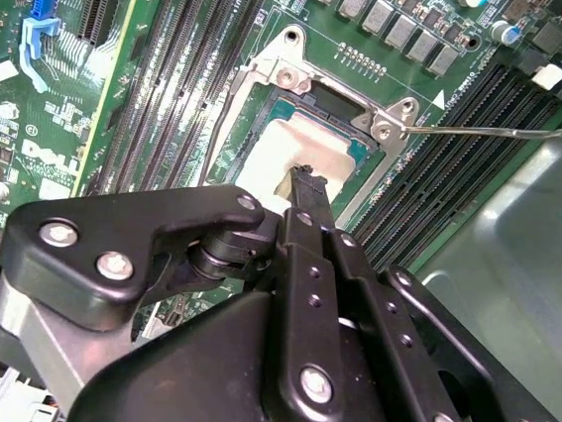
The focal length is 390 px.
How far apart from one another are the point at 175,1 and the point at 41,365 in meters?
0.127

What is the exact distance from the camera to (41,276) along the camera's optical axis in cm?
6.4

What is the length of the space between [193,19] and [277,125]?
0.050 metres

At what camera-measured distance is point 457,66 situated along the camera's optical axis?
15.6cm

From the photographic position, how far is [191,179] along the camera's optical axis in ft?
0.589

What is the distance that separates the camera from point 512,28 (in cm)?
14.2

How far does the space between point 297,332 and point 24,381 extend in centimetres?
25.0

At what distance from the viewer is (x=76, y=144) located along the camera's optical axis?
17.2 cm

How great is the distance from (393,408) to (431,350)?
0.131ft

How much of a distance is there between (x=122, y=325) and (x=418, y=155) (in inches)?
5.75

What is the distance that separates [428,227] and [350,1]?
0.111 m

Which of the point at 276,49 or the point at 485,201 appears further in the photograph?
the point at 485,201

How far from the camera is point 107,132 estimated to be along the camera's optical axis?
0.152 metres

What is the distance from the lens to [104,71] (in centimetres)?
15.6

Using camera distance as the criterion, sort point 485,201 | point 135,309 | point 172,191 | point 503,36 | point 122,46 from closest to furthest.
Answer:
1. point 135,309
2. point 172,191
3. point 122,46
4. point 503,36
5. point 485,201

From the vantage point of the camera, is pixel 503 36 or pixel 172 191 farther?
pixel 503 36

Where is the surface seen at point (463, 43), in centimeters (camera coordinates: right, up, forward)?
(6.9, 6.4, 15.0)

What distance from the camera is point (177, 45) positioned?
5.86 inches

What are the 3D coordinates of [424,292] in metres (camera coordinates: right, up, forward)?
(0.043, -0.025, 0.118)

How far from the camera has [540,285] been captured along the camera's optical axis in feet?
0.503

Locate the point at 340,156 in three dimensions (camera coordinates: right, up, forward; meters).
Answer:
(0.025, 0.023, 0.168)

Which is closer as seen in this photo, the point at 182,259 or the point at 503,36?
the point at 182,259

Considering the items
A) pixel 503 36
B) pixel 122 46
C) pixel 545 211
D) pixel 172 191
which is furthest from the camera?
pixel 545 211
